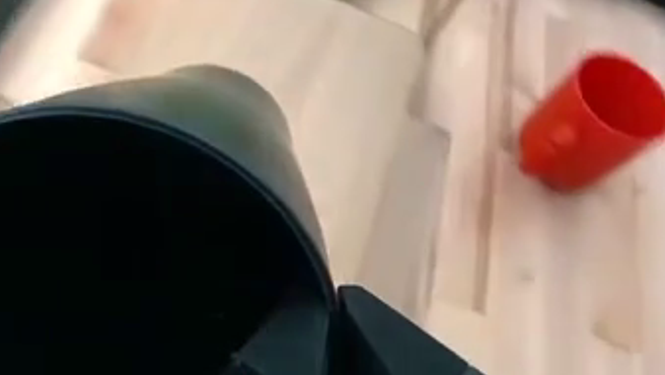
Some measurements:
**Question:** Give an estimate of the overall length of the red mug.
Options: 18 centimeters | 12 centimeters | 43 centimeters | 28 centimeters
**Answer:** 12 centimeters

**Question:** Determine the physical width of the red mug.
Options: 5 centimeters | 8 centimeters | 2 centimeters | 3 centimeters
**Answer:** 8 centimeters

